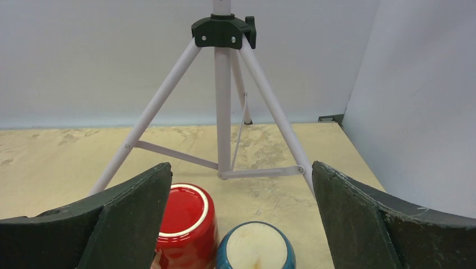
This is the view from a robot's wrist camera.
Operator: If someone said the camera shows the red mug located at 188,224 on the gripper's right, would you agree or disagree?
Robot: disagree
Operator: Looking from the bottom of the picture upward, is the blue mug located at 255,246 seen earlier than the tripod located at 223,101?
Robot: yes
